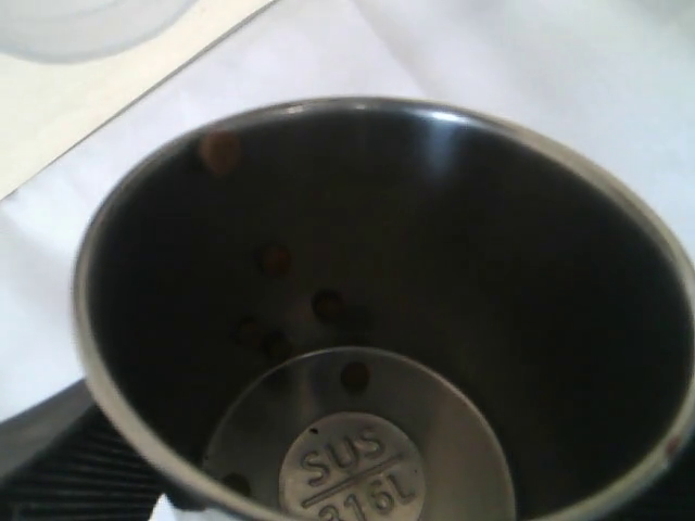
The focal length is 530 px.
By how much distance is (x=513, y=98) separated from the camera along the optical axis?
19.36 inches

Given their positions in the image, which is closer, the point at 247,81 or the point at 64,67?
the point at 64,67

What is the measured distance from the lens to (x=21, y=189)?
496mm

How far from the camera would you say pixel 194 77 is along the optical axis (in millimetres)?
505

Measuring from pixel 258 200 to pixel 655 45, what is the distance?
0.513m

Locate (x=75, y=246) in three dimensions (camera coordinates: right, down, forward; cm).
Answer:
(-24.5, 0.6, 48.8)

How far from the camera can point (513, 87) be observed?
0.493m

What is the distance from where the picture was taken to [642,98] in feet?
1.604

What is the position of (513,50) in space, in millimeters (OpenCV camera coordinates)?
(154, -176, 499)

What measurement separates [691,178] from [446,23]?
0.259 meters

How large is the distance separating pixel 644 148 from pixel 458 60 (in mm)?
183

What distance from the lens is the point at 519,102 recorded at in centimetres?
49.1

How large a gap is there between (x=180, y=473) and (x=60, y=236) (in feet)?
1.615

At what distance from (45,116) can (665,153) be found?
52.8cm

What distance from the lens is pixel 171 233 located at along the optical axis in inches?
4.09

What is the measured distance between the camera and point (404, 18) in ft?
1.660

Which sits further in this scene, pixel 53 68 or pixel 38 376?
pixel 38 376

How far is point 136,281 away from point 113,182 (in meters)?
0.440

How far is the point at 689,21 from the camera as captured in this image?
1.637ft

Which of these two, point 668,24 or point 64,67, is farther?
point 668,24

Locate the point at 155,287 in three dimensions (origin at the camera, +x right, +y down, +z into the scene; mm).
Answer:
(-35, 9, 100)
